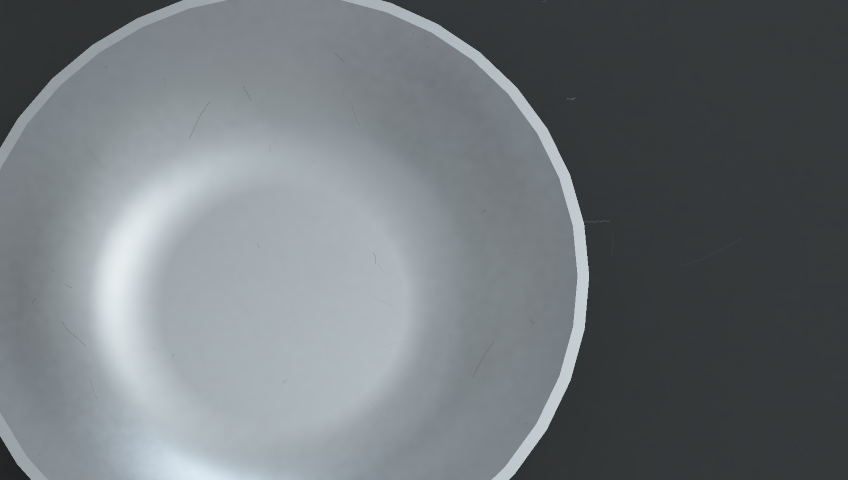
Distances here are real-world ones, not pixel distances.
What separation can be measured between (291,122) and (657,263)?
0.110 metres

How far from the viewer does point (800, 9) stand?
53.7 centimetres

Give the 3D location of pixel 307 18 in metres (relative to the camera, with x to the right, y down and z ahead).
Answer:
(-0.032, -0.061, 0.504)

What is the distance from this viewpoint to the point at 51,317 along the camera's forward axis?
49.3 cm

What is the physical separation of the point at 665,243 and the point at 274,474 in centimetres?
12.6

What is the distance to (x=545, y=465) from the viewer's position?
1.625 feet

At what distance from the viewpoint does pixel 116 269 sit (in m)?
0.507

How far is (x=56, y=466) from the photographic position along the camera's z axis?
46.7cm

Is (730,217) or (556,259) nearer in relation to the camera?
(556,259)

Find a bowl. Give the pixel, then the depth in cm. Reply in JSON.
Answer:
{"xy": [284, 254], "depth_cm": 51.0}

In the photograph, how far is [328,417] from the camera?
19.51 inches

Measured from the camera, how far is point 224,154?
517 mm

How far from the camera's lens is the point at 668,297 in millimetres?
510

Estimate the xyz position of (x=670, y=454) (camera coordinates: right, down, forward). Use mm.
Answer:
(66, 58, 496)

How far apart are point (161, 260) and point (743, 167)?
0.166m

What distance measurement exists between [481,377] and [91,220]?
0.379ft
